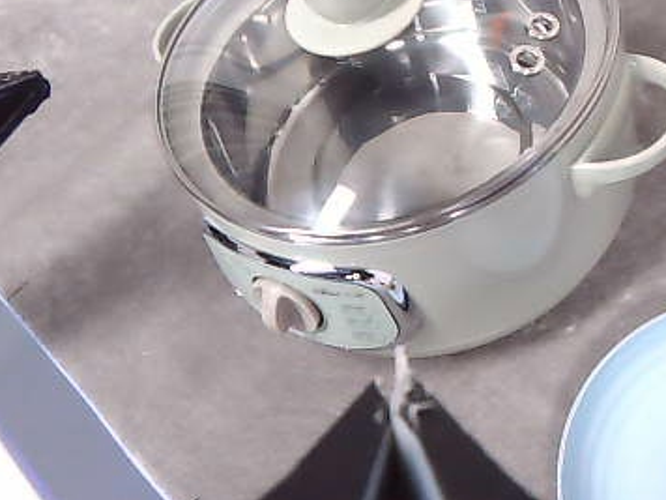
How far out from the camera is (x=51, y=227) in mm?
622

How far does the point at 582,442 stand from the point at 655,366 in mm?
55

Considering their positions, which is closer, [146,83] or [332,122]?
[332,122]

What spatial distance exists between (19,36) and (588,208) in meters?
0.566

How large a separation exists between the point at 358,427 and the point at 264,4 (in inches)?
15.76

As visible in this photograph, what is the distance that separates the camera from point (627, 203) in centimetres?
43.4

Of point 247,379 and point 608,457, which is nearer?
point 608,457

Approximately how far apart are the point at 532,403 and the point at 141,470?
0.741ft

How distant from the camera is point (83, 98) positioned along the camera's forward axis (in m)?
0.691

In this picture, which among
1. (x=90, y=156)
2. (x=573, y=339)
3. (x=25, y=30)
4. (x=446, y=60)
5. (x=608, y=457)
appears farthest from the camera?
(x=25, y=30)

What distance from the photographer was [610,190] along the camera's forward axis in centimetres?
39.9

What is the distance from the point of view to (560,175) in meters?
0.368

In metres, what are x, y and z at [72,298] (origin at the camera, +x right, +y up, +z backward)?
(-0.173, -0.032, -0.579)

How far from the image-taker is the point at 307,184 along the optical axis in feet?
1.665

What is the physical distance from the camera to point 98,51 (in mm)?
718

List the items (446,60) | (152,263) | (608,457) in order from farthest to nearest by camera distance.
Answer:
(152,263)
(446,60)
(608,457)

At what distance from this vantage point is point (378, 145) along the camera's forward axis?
1.748ft

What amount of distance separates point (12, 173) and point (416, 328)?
0.397 m

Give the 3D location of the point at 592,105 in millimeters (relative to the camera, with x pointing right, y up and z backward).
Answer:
(115, 64, -366)

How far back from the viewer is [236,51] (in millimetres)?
483

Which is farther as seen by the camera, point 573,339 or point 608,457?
point 573,339

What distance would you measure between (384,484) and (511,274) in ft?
0.978

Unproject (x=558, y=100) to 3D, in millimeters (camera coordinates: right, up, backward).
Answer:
(124, 83, -456)
